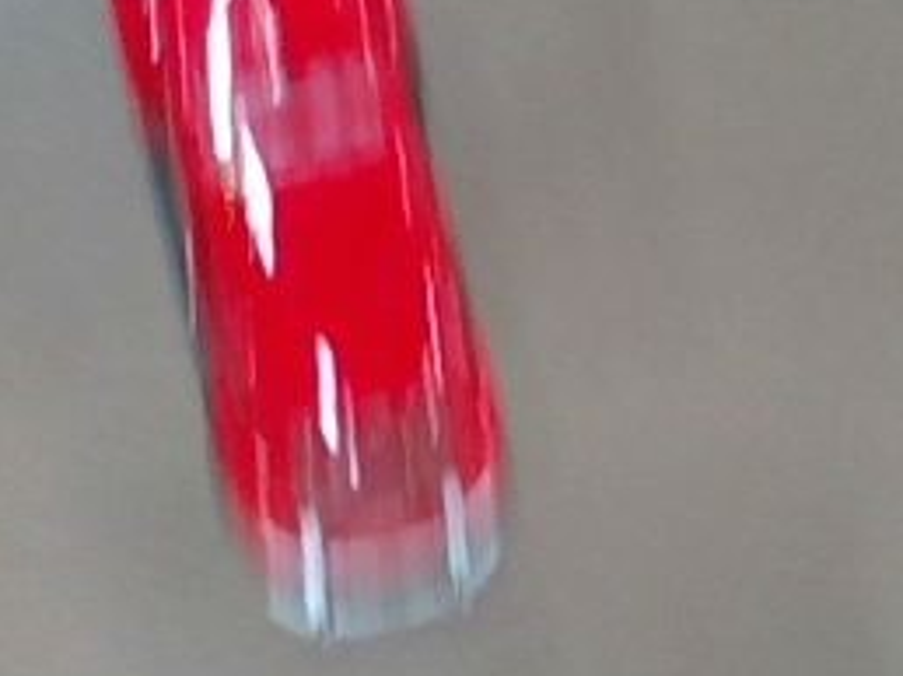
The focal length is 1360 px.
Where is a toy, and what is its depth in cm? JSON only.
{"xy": [306, 232], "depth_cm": 19.4}
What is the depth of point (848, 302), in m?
0.241
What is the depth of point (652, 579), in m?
0.241
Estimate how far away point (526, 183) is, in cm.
23.4
